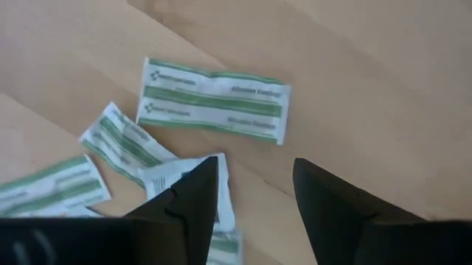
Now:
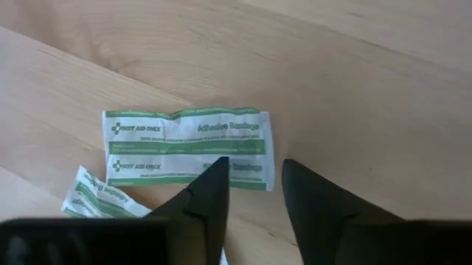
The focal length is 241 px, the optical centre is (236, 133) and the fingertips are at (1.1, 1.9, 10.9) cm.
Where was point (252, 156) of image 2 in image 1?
[269, 117]
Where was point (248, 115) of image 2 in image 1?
[274, 85]
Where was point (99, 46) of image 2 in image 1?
[157, 1]
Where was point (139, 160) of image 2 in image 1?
[171, 105]
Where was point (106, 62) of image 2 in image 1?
[160, 18]
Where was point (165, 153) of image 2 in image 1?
[196, 104]
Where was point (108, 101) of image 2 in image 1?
[152, 50]
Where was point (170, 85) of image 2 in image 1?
[212, 48]
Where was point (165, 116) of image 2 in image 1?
[204, 74]
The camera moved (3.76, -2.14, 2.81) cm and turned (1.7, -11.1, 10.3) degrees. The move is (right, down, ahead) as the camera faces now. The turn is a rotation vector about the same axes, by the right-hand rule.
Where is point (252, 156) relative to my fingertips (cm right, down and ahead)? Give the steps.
Same point in image 1: (269, 117)
Lens distortion: small
With the camera's turn undone = (269, 117) rotated by (-1.7, 11.1, -10.3) degrees = (315, 113)
Disparity in x = 315 - 252 = 63 px
Pixels from centre = 315 - 236 = 79 px
Depth = (focal length * move right - pixels from centre * move ahead) / disparity = (241 * 3.76 - 79 * 2.81) / 63 = (906.16 - 221.99) / 63 = 684.17 / 63 = 10.9 cm
Right of the camera = (x - centre x) * depth / focal length = (252 - 236) * 10.9 / 241 = 0.7 cm
Down from the camera = (y - centre y) * depth / focal length = (156 - 133) * 10.9 / 241 = 1.0 cm
Offset = (right, down, depth) - fingertips = (0.7, 1.0, 10.9) - (1.1, 1.9, 10.9) = (-0.4, -0.9, 0.0) cm
Between the fingers? yes
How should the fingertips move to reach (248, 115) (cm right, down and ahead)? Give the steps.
Same point in image 1: (274, 85)
Lens distortion: small
With the camera's turn undone = (274, 85) rotated by (-1.7, 11.1, -10.3) degrees = (314, 80)
Disparity in x = 314 - 248 = 66 px
Pixels from centre = 314 - 236 = 78 px
Depth = (focal length * move right - pixels from centre * move ahead) / disparity = (241 * 3.76 - 78 * 2.81) / 66 = (906.16 - 219.18) / 66 = 686.98 / 66 = 10.4 cm
Right of the camera = (x - centre x) * depth / focal length = (248 - 236) * 10.4 / 241 = 0.5 cm
Down from the camera = (y - centre y) * depth / focal length = (115 - 133) * 10.4 / 241 = -0.8 cm
Offset = (right, down, depth) - fingertips = (0.5, -0.8, 10.4) - (1.1, 1.9, 10.9) = (-0.6, -2.7, -0.5) cm
Between the fingers? no
